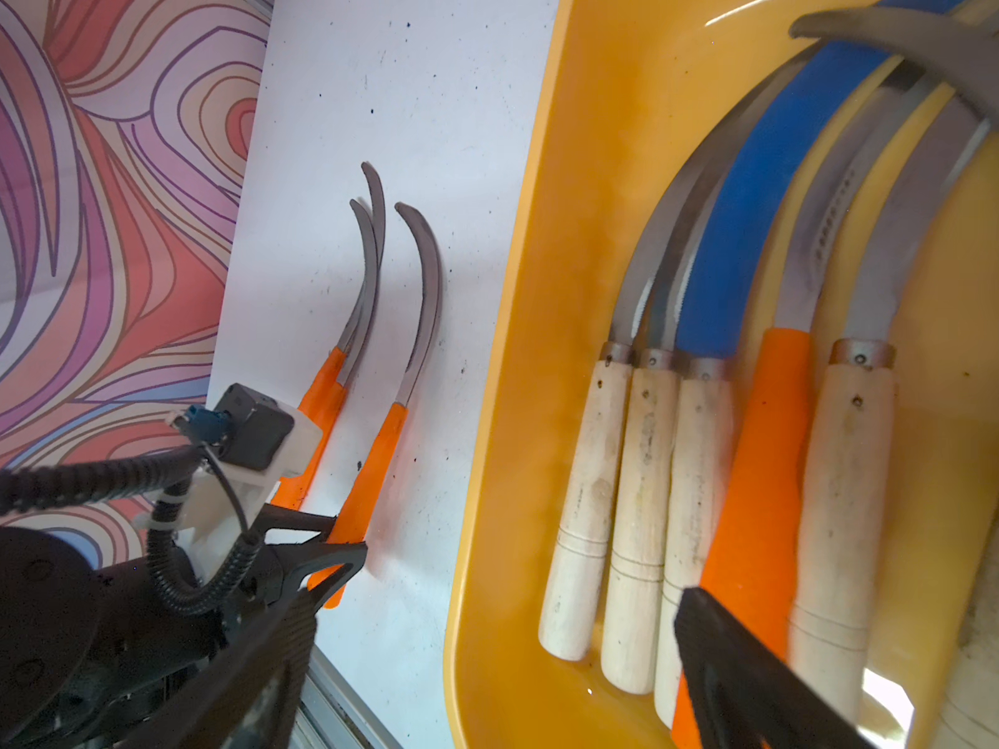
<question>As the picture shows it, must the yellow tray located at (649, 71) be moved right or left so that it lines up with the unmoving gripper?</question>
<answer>left</answer>
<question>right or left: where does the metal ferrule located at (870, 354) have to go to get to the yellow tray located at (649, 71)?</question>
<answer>left</answer>
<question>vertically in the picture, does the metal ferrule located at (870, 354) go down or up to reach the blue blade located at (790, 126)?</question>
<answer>up</answer>
